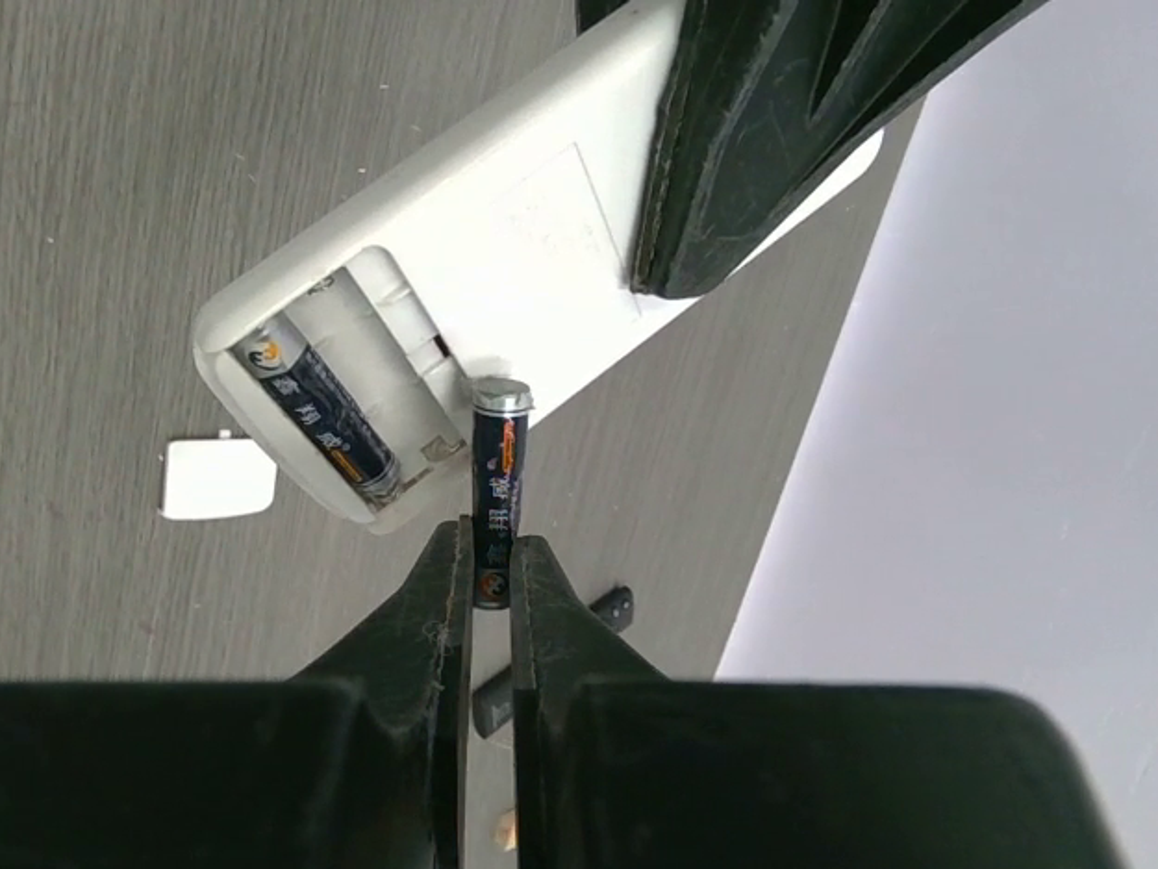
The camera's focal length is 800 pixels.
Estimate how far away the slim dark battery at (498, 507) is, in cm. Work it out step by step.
Actual span ≈ 3.8 cm
Edges: (495, 609), (502, 379)
Span in the image = √((502 − 495)² + (609 − 379)²) = 230 px
Depth = focal length × actual span ÷ span in the image = 800 × 3.8 ÷ 230 = 13.2 cm
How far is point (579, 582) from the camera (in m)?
0.570
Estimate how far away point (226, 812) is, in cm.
3.1
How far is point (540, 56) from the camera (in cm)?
37.9
